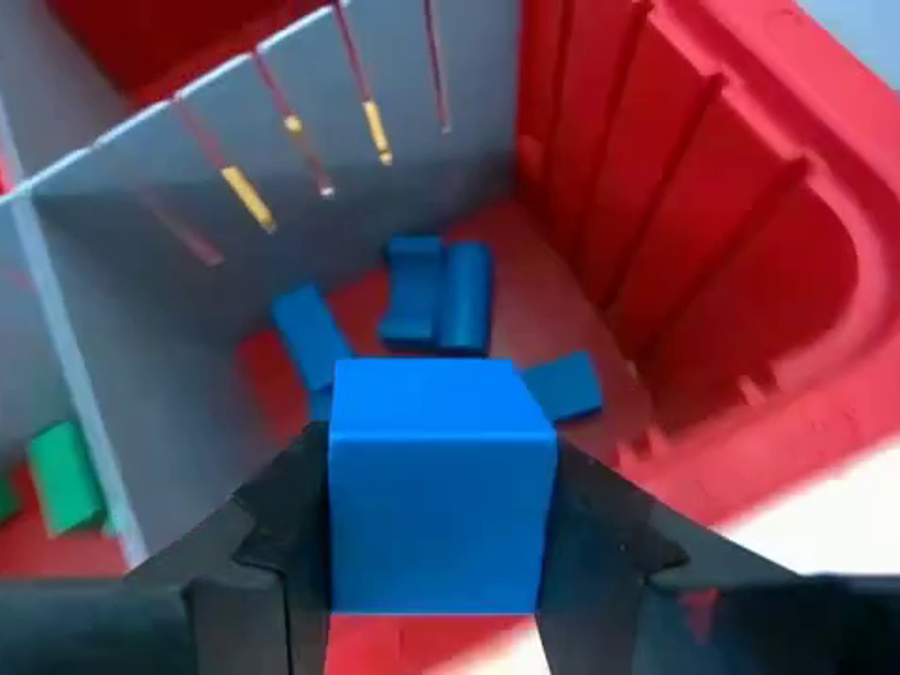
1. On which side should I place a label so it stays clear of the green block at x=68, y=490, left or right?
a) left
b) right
b) right
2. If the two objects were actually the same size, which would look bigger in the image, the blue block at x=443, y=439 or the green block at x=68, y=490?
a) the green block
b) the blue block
b) the blue block
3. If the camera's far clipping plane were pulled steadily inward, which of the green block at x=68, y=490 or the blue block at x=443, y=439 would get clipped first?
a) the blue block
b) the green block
b) the green block
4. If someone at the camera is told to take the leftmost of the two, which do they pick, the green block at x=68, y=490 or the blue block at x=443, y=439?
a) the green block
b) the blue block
a) the green block
